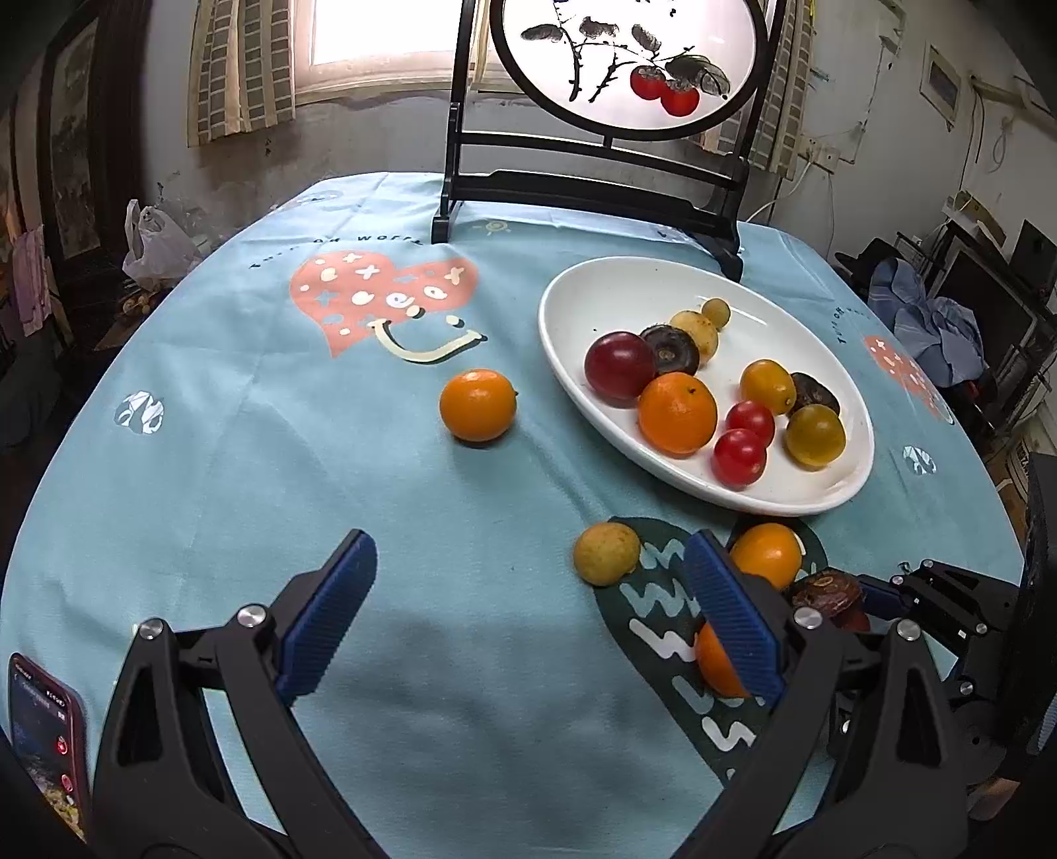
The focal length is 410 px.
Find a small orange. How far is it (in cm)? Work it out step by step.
Pixel: (475, 405)
Opposite edges: (438, 406), (516, 406)
Size in the image = 516 − 438 = 78 px
Real size ≈ 3.9 cm
Distance from the camera = focal length × real size / size in the image = 410 × 3.9 / 78 = 20.5 cm
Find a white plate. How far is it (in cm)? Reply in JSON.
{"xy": [567, 343], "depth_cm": 25.7}
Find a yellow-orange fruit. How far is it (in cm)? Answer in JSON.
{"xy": [767, 553], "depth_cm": 15.3}
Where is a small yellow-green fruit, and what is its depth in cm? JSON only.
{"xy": [606, 553], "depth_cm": 15.6}
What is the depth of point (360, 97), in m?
0.731
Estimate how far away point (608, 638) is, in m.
0.151
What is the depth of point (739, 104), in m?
0.300
